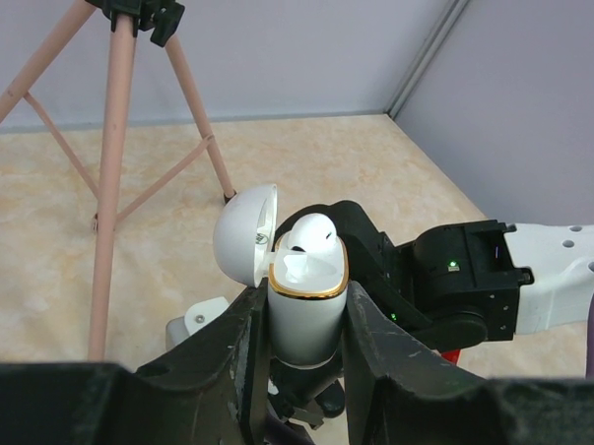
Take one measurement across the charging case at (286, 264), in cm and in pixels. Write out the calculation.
Physical span: about 5.2 cm
Edge pixels: (241, 192), (337, 344)
Apparent span = sqrt((337 - 241)^2 + (344 - 192)^2) = 180 px
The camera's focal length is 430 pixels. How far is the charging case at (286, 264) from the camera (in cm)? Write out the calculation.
Depth = focal length * physical span / apparent span = 430 * 5.2 / 180 = 12.4 cm
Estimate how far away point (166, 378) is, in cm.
6.8
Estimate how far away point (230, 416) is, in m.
0.066
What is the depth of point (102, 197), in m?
0.322
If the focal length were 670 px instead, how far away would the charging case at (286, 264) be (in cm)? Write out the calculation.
Depth = focal length * physical span / apparent span = 670 * 5.2 / 180 = 19.4 cm
